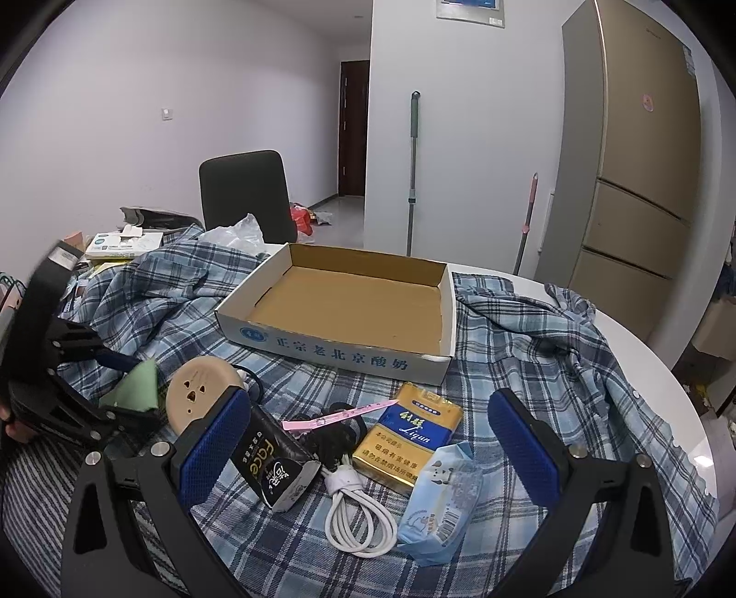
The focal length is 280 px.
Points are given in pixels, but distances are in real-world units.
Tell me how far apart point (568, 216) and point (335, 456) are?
47.48 inches

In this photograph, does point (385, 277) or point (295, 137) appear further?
point (295, 137)

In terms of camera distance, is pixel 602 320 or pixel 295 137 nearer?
pixel 602 320

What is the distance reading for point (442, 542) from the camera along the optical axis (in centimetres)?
10.8

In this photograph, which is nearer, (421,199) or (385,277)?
(385,277)

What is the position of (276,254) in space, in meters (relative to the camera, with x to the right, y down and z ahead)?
(-0.126, -0.074, 0.379)

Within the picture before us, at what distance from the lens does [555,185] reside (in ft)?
3.397

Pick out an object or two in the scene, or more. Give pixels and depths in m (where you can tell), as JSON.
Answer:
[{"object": "coiled white cable", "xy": [358, 515]}, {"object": "pouch", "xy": [136, 387], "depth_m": 0.185}, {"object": "black chair", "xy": [244, 203], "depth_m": 0.999}, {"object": "pink strip", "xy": [341, 416], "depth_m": 0.188}, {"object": "pale blue tissue packet", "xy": [441, 511], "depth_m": 0.124}, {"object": "blue plaid cloth", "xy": [529, 367], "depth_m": 0.273}]

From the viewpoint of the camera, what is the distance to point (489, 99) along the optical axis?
0.945 meters

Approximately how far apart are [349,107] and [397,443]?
14.063 feet

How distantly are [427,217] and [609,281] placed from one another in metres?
0.918

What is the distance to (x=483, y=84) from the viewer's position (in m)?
0.912

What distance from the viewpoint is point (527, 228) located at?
0.905 metres

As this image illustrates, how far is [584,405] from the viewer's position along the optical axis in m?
0.198

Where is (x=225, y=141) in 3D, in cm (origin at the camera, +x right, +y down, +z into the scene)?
(-110.3, -130.0, 173.3)

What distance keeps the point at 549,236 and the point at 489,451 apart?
1.299 metres

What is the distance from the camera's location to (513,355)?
0.910ft

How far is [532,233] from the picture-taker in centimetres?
121.7
